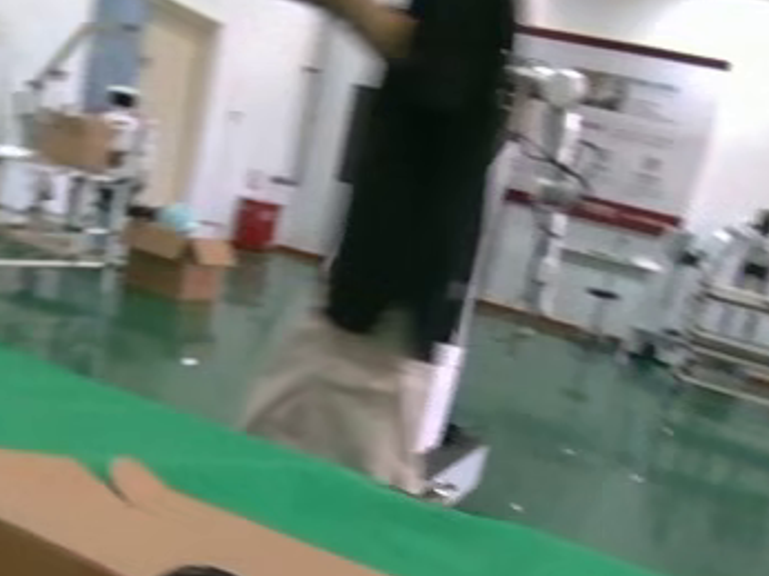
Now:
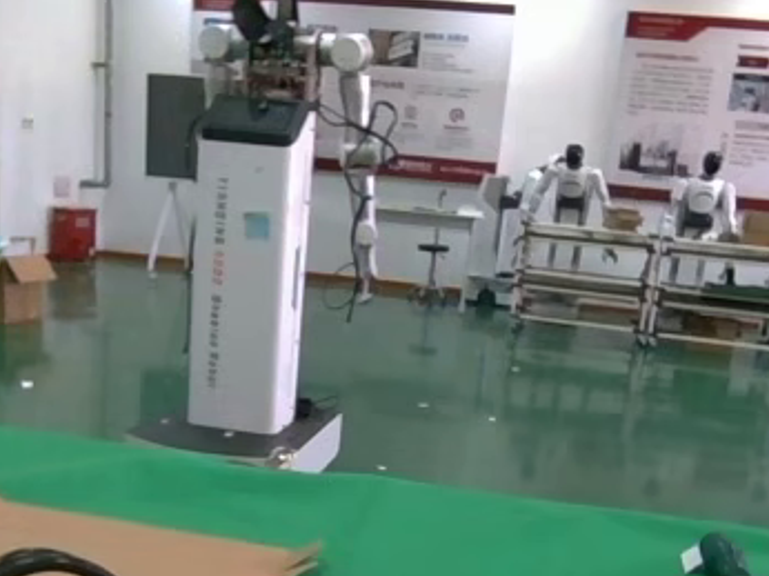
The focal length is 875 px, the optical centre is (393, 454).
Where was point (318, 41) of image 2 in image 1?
[533, 73]
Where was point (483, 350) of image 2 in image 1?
[636, 405]
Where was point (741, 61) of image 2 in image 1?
out of view
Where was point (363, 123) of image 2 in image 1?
[562, 160]
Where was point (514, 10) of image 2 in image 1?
[729, 66]
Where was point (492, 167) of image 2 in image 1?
[676, 222]
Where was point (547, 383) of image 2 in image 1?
[696, 450]
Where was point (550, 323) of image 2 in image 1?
[710, 390]
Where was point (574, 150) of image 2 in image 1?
[768, 216]
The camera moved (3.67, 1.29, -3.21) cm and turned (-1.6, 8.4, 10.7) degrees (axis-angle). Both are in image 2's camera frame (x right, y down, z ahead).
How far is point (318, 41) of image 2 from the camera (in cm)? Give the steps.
In image 1: (533, 73)
Lens distortion: small
Corrected for the turn = (533, 73) rotated by (1.6, -8.4, -10.7) degrees = (330, 39)
Disparity in x = 330 − 318 = 12 px
Pixels from centre = 330 − 393 = -63 px
Depth = (focal length × move right − pixels from centre × move ahead) / disparity = (875 × 3.67 − (-63) × (-3.21)) / 12 = (3211.25 − 202.23) / 12 = 3009.02 / 12 = 250.8 cm
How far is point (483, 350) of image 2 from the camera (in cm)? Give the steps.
In image 1: (636, 405)
Lens distortion: small
Corrected for the turn = (636, 405) rotated by (1.6, -8.4, -10.7) degrees = (488, 351)
Disparity in x = 488 − 483 = 5 px, too small to triangulate
Depth ≈ 550.2 cm
